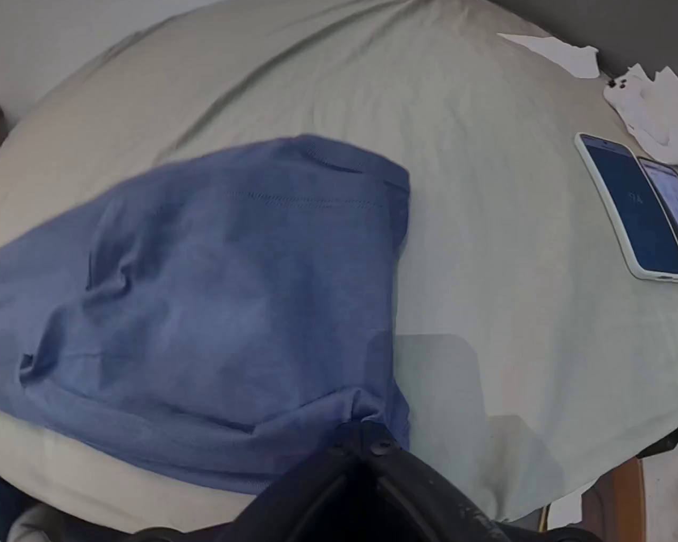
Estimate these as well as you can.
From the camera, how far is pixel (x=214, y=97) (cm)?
Its depth is about 29.4 centimetres.
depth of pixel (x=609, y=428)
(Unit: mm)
101 millimetres or so.
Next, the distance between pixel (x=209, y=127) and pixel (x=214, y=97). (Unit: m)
roughly 0.072 metres
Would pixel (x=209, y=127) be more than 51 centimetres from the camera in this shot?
No
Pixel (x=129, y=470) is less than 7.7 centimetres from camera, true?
No
